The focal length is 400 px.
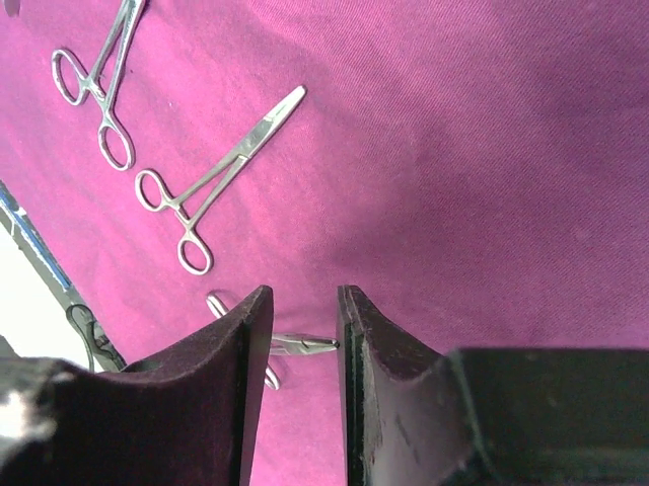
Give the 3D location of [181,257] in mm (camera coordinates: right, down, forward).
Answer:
(-86, 6, 237)

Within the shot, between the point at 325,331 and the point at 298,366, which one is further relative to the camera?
the point at 298,366

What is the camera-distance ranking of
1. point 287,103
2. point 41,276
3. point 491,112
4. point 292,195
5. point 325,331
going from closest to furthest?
1. point 491,112
2. point 287,103
3. point 292,195
4. point 325,331
5. point 41,276

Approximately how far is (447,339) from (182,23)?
16.3 cm

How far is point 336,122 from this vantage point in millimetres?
139

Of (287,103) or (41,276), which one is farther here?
(41,276)

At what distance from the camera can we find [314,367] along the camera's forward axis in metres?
0.21

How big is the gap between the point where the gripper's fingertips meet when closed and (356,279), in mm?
28

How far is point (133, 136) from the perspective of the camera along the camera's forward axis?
0.21 meters

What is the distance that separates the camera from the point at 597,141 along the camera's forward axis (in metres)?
0.10

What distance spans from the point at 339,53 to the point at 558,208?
0.267 feet

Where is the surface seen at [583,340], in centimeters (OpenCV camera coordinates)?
(8.1, 3.0, 12.4)

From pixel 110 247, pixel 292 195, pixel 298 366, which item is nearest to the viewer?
pixel 292 195

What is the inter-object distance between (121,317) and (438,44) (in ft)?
1.07

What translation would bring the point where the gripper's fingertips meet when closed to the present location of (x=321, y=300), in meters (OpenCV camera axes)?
(0.007, 0.008, 0.036)

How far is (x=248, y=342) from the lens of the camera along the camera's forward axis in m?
0.09

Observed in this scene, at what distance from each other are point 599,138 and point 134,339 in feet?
1.16

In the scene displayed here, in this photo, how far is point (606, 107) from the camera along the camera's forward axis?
0.10 meters

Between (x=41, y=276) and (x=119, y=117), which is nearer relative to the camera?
(x=119, y=117)

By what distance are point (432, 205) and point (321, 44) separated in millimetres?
64

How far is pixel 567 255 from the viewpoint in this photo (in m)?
0.12

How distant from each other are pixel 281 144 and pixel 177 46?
62 mm

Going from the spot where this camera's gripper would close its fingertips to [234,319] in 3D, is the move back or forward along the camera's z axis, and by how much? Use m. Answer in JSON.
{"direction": "back", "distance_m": 0.046}

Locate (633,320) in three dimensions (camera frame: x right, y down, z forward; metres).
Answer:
(0.089, 0.021, 0.114)

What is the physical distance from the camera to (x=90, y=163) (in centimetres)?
25.1

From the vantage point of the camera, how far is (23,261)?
441 millimetres

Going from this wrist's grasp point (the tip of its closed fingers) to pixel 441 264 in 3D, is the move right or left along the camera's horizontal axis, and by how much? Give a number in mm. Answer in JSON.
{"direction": "right", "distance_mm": 49}
